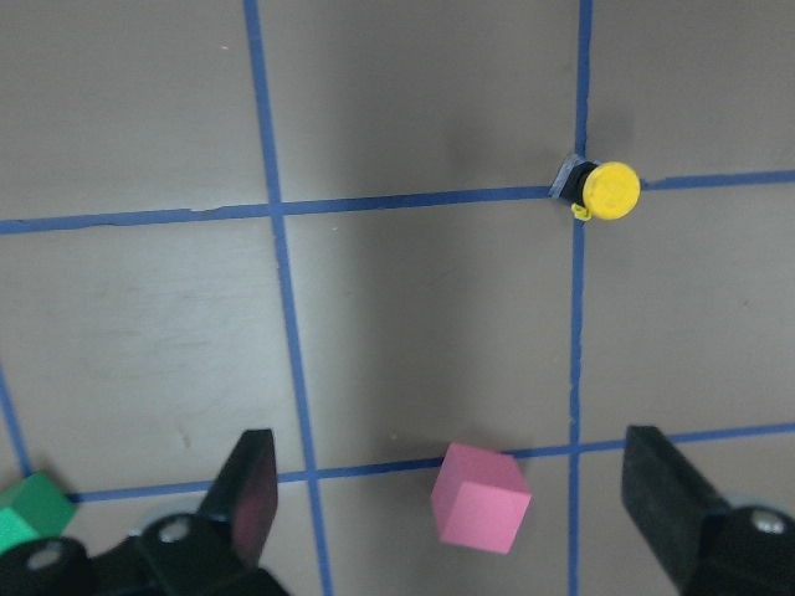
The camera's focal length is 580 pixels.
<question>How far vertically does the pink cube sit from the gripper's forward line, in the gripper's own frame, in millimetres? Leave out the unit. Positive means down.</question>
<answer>182</answer>
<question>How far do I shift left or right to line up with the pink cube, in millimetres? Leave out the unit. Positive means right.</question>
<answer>42</answer>
